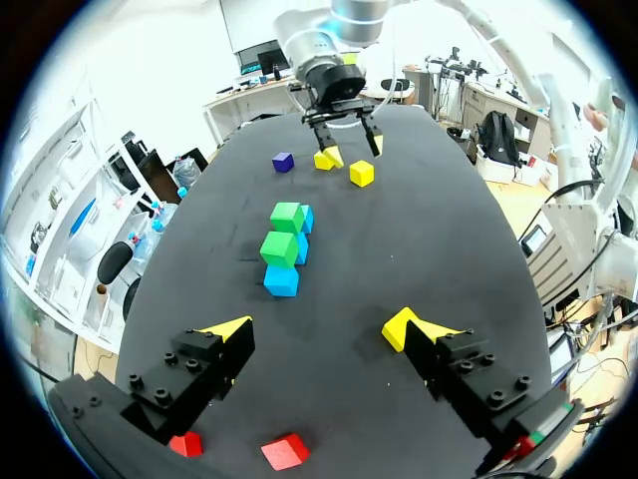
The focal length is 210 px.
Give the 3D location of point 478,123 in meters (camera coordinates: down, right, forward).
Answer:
(-1.060, 1.321, 1.257)

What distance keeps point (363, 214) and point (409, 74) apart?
2.91 metres

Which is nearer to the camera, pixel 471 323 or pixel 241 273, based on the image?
pixel 471 323

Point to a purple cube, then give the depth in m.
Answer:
[284, 161], 0.386 m

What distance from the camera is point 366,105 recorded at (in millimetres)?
306

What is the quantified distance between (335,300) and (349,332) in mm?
41

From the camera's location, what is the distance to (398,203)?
312mm

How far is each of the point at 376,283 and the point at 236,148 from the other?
22.38 inches

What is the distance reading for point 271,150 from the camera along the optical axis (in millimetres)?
487

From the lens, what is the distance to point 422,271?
0.24 m

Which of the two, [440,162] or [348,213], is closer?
[348,213]

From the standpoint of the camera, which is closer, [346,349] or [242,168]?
[346,349]

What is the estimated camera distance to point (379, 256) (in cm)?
25.9

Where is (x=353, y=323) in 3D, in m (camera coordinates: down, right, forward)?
(0.086, 0.027, 0.213)

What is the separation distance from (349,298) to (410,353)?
0.460ft

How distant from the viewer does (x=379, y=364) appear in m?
0.18

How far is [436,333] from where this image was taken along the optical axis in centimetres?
7.9

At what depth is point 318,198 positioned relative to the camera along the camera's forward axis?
343 mm
